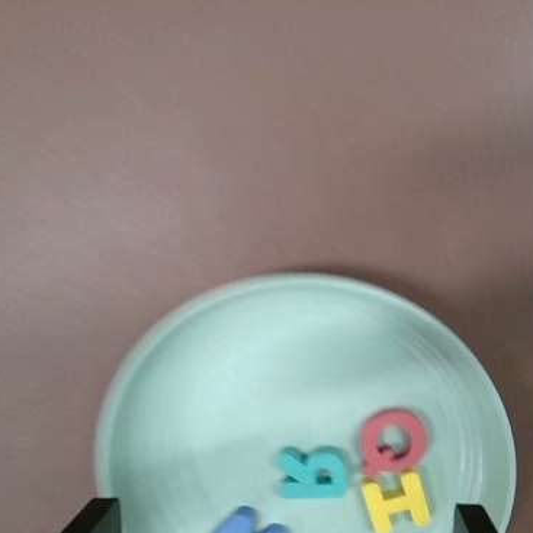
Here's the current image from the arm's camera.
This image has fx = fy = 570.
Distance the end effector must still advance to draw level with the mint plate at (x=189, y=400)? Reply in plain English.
The mint plate at (x=189, y=400) is 12.1 cm ahead.

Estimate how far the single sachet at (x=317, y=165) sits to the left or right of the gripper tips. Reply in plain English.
I don't see the single sachet anywhere in the frame.

